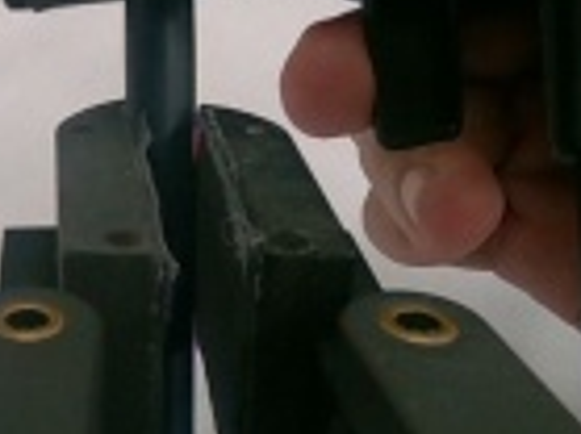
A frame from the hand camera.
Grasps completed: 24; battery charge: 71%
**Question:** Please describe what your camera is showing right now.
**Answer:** Two dark jaws with rough, worn inner edges are on either side of a dark, upright rod-like object. On the right, a person's hand is partly in view, next to a black object. The background is pale and plain.

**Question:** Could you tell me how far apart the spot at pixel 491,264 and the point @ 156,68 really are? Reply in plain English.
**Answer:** Best guess: 11 cm.

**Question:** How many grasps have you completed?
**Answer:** I have completed 24 grasps.

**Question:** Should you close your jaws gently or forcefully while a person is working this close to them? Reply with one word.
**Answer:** Gently

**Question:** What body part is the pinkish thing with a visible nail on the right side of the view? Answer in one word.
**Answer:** Hand

